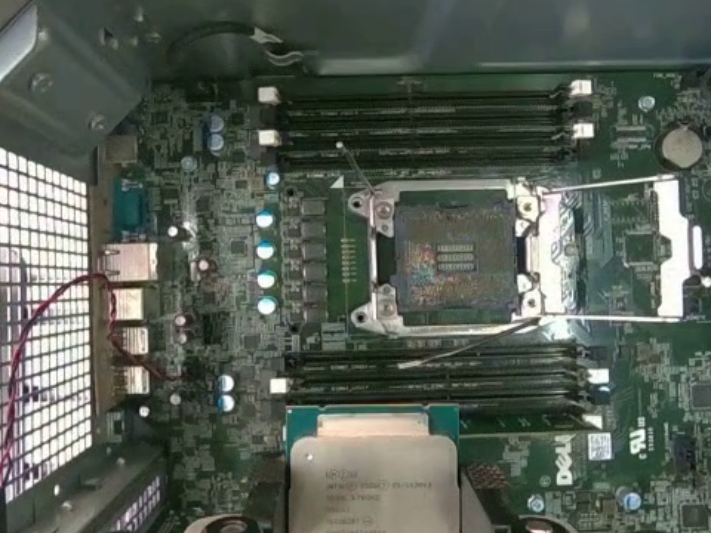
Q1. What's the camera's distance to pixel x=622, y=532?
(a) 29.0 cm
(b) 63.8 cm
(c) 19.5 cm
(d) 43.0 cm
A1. a

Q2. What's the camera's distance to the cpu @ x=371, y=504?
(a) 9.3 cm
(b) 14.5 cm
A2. b

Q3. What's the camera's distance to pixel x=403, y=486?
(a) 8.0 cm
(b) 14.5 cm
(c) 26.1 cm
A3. b

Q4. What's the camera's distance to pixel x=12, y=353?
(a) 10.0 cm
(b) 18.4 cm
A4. b

